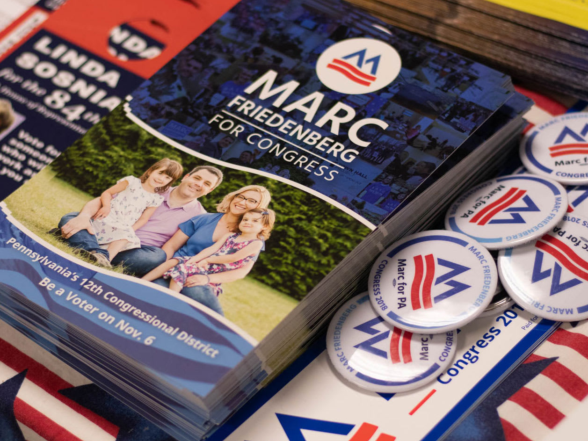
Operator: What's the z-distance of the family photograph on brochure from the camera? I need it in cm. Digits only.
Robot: 41.4
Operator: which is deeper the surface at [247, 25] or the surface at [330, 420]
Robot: surface at [247, 25]
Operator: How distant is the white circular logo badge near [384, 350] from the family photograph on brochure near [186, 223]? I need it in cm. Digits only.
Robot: 10.2
